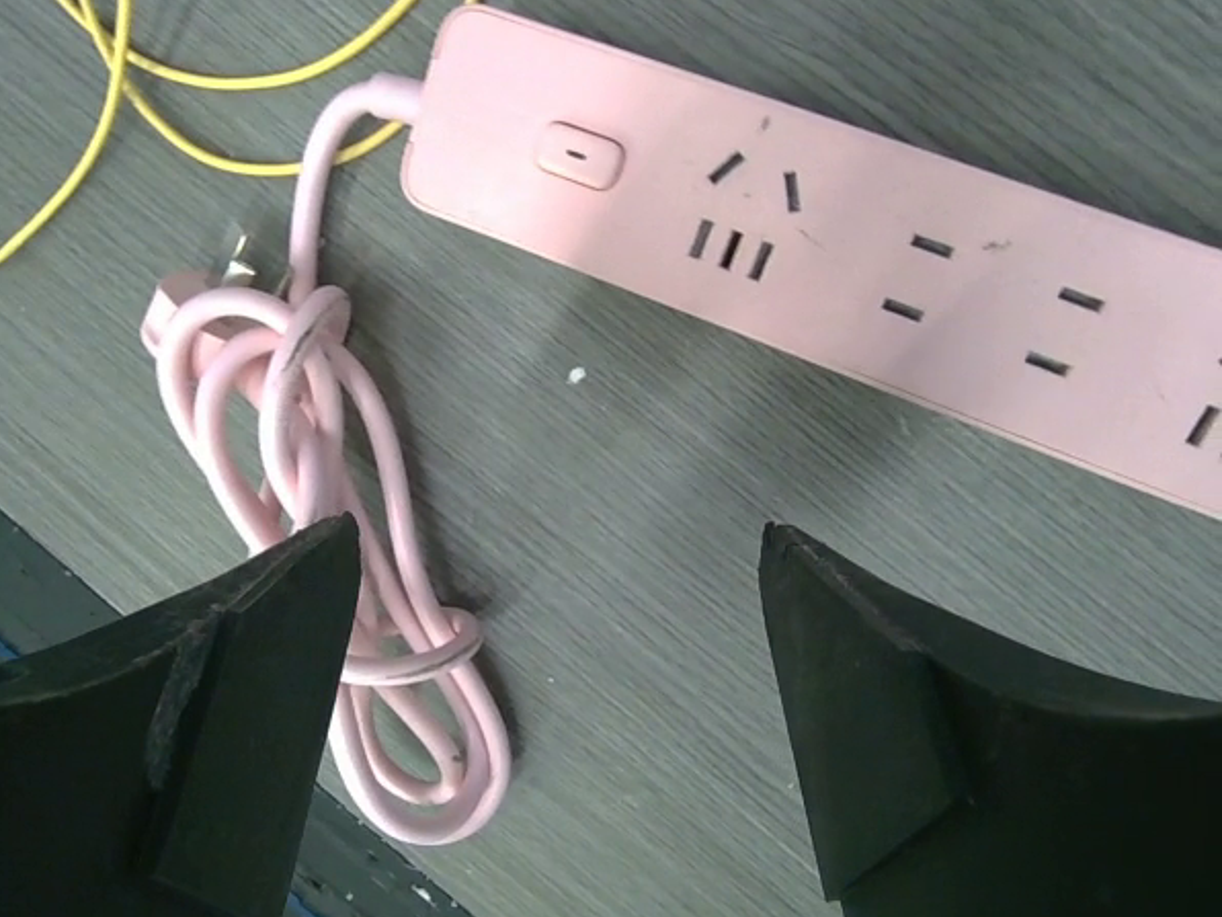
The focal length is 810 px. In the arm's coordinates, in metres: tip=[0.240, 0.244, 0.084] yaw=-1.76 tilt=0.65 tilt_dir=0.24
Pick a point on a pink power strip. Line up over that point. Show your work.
Pink power strip: pixel (1050, 321)
Where the gripper would land: (637, 440)
Error right in the image ≈ 0.084 m
Error up in the image ≈ 0.040 m
Image right, in the arm's axes = (cos(yaw), sin(yaw)) = (cos(-1.76), sin(-1.76)) = (-0.188, -0.982)
Image up, in the arm's axes = (-sin(yaw), cos(yaw)) = (0.982, -0.188)
Move = error right × image right + error up × image up = 0.084 × (-0.188, -0.982) + 0.040 × (0.982, -0.188) = (0.023, -0.090) m
New position = tip + move = (0.240, 0.244) + (0.023, -0.090) = (0.263, 0.154) m
Distance to move = √(0.023² + (-0.090)²) = 0.093 m
Lined up to begin with (within 0.02 m)? 0.093 ≥ 0.02, so no
